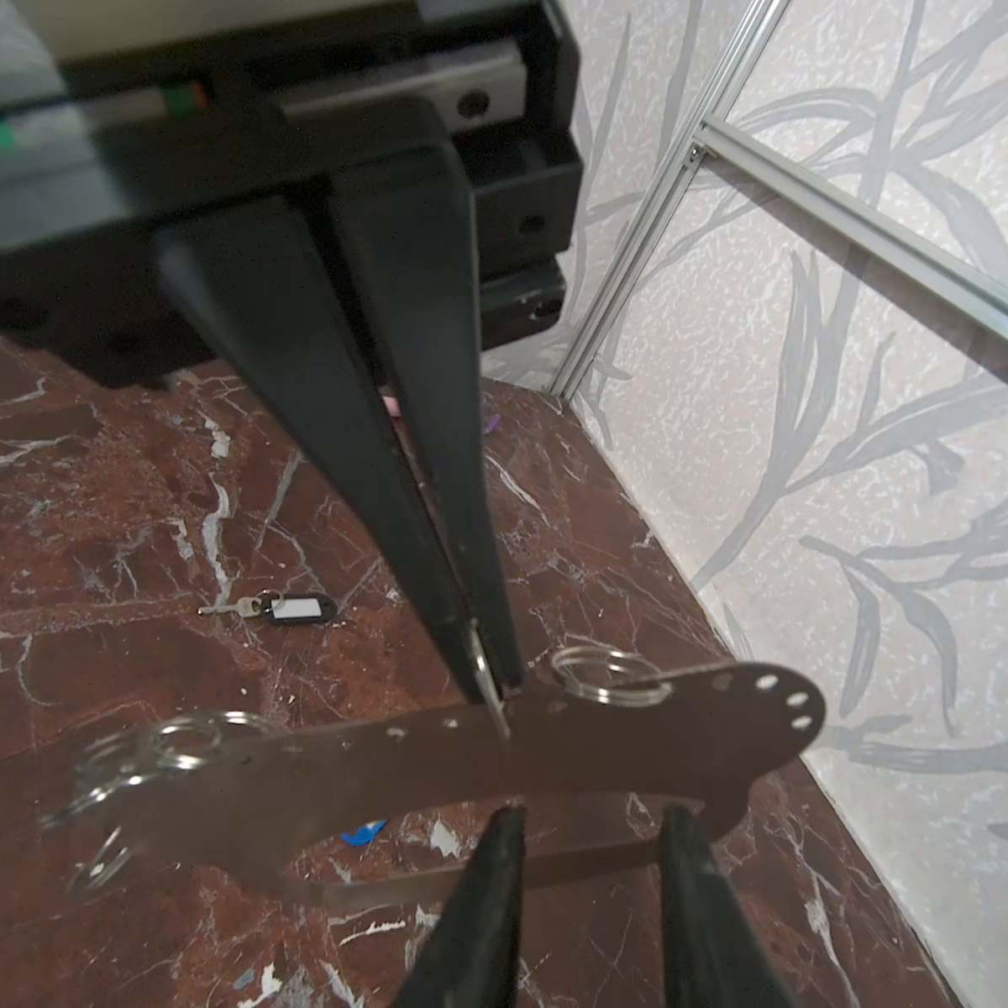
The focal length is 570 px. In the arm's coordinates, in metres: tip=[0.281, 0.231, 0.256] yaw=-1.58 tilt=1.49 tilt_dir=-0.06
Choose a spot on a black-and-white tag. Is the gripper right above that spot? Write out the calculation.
Black-and-white tag: at (293, 607)
Where the gripper would land: below the image
Error right in the image ≈ -0.089 m
Error up in the image ≈ 0.240 m
Image right, in the arm's axes = (cos(yaw), sin(yaw)) = (cos(-1.58), sin(-1.58)) = (-0.009, -1.000)
Image up, in the arm's axes = (-sin(yaw), cos(yaw)) = (1.000, -0.009)
Move = error right × image right + error up × image up = -0.089 × (-0.009, -1.000) + 0.240 × (1.000, -0.009) = (0.241, 0.087) m
New position = tip + move = (0.281, 0.231) + (0.241, 0.087) = (0.522, 0.318) m
Distance to move = √(0.241² + 0.087²) = 0.256 m
Lined up (within 0.02 m)? 0.256 ≥ 0.02, so no
